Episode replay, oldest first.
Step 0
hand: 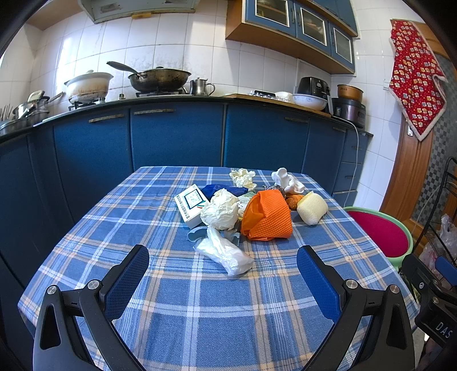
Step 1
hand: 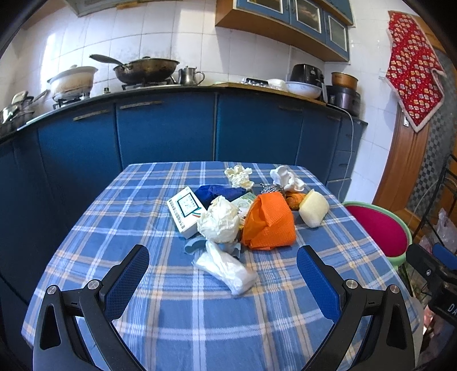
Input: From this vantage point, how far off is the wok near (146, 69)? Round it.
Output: About 56 cm from the camera.
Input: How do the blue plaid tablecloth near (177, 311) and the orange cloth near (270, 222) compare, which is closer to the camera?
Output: The blue plaid tablecloth is nearer the lens.
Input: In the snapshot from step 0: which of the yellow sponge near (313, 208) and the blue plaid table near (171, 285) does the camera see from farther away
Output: The more distant is the yellow sponge.
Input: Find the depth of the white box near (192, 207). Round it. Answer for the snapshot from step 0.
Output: It's roughly 29 cm from the lens.
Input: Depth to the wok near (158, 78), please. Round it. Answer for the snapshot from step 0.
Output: I'd say 65 cm.
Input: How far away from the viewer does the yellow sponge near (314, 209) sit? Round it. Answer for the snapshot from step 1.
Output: It's about 28 cm away.
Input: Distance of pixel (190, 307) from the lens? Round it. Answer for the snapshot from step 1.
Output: Roughly 16 cm from the viewpoint.
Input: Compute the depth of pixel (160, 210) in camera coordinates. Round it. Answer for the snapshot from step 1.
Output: Estimated at 31 cm.
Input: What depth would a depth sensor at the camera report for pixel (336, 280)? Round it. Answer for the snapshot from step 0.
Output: I'd say 7 cm.
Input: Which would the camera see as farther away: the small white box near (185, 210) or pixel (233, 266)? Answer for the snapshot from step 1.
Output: The small white box near (185, 210), it's more distant.
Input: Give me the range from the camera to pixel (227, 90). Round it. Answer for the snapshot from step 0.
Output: Looks like 108 cm.
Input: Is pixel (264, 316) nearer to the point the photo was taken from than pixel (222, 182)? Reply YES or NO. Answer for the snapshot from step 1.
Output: YES
